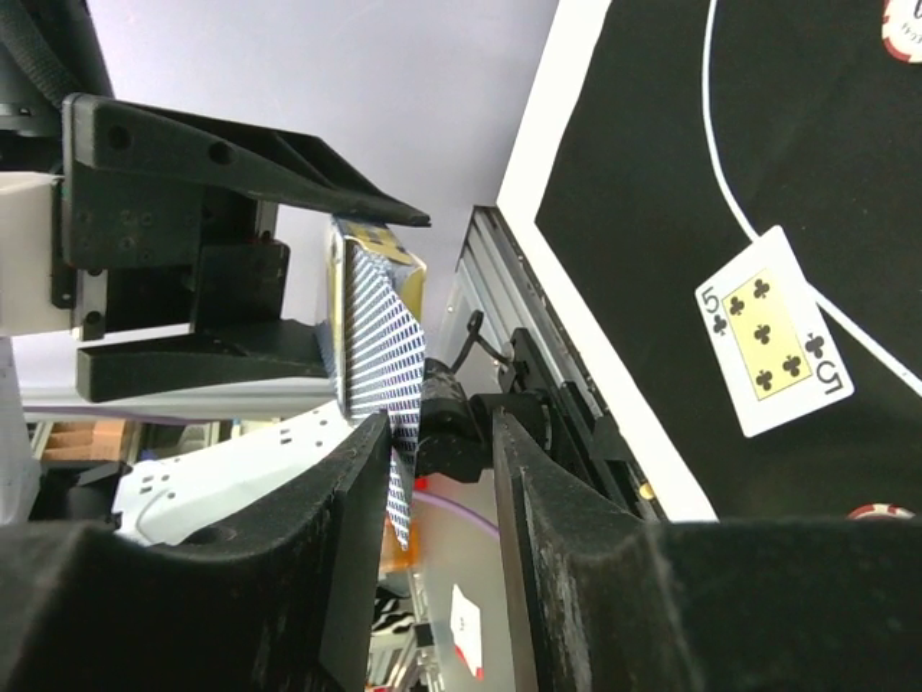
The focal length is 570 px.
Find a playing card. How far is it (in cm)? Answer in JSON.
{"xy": [782, 368], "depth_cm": 26.7}
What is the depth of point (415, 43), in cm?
51.9
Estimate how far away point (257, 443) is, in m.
0.411
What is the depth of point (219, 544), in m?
0.066
